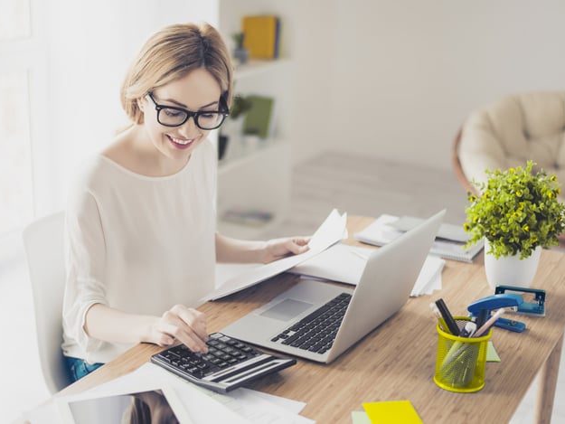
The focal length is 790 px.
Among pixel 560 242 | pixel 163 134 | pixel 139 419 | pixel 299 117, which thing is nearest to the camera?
pixel 139 419

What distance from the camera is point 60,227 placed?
174 cm

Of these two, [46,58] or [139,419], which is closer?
[139,419]

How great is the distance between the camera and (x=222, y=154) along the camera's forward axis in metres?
3.81

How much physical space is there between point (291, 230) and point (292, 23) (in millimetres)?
1077

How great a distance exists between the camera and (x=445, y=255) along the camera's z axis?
1.91 metres

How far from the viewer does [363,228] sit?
209cm

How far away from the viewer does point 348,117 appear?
18.8 ft

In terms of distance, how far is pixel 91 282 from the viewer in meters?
1.56

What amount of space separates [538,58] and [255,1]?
203 cm

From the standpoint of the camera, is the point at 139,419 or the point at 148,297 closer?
the point at 139,419

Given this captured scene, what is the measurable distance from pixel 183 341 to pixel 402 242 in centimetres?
42

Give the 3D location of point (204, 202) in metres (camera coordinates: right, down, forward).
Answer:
(-0.18, -0.02, 1.86)

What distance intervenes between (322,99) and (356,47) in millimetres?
439

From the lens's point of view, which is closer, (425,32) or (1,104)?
(1,104)

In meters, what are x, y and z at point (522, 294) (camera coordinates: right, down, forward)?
(0.52, 0.18, 1.72)

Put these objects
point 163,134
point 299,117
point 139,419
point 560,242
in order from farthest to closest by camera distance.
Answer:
point 299,117 → point 560,242 → point 163,134 → point 139,419

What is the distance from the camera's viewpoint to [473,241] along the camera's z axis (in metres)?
1.68

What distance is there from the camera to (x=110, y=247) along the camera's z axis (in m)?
1.64

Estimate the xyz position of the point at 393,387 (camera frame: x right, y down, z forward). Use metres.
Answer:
(0.19, 0.29, 1.33)

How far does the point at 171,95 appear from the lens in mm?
1530

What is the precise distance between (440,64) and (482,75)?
0.96ft

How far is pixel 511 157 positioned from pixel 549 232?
2.16m
